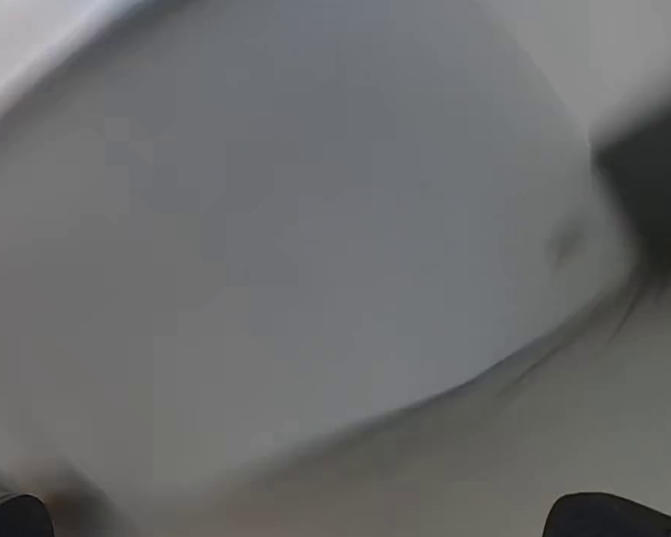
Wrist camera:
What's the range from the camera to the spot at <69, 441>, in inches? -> 55.4 inches.
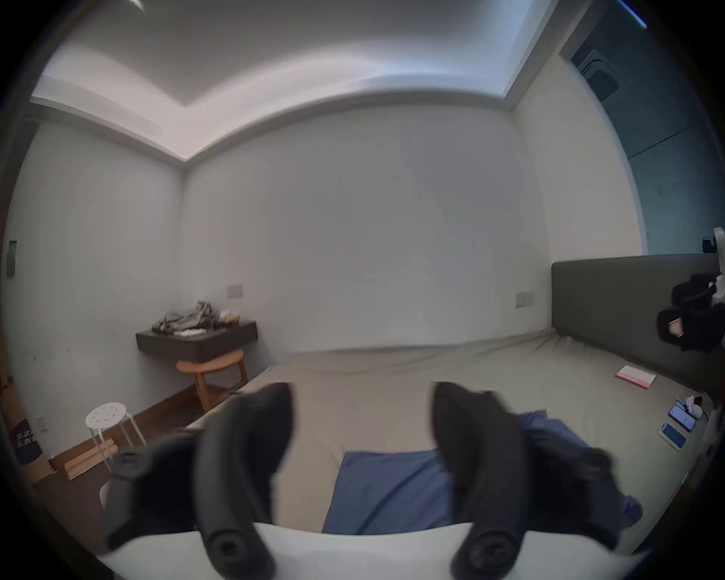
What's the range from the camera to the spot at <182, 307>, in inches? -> 64.6 inches.
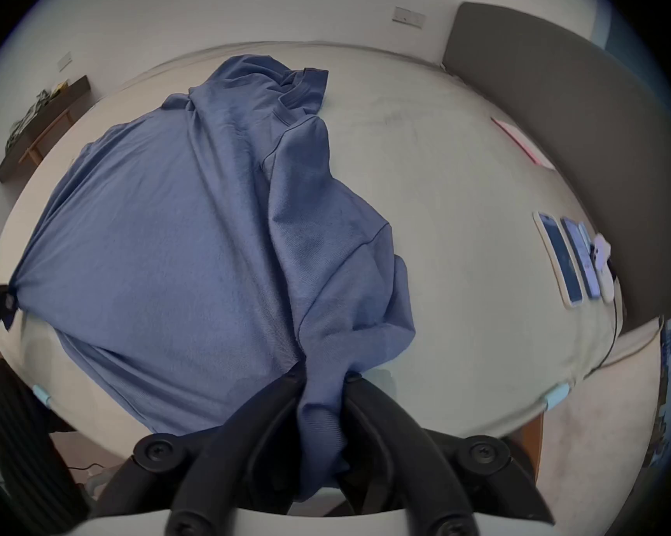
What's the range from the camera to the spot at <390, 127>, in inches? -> 11.5 inches.
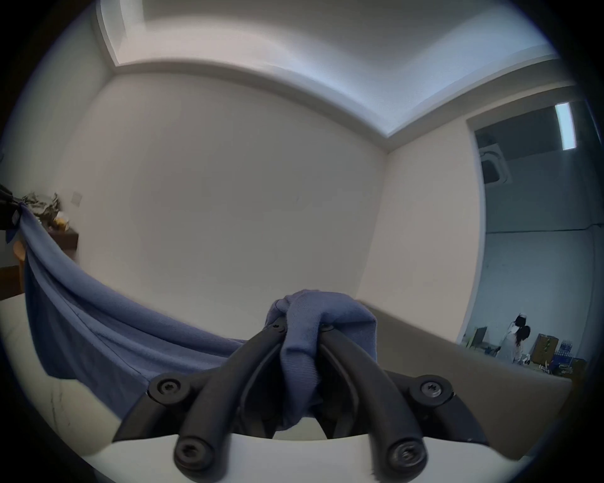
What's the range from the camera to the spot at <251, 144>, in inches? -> 42.5 inches.
